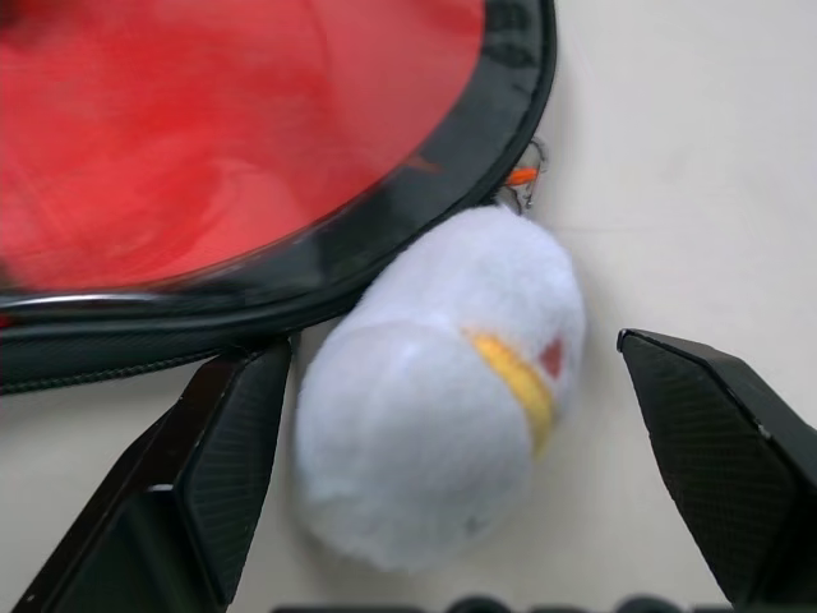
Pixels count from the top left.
Query: Estimate the physical length of the white plush charm at x=434, y=396 from the picture. (in inches)
Result: 2.7 inches
Query: The white plush charm at x=434, y=396 — how wide is it in reality in inches?
Result: 1.6 inches
Query: How far does the white plush charm at x=434, y=396 lie from the point of view of this shot in inches?
Result: 2.9 inches
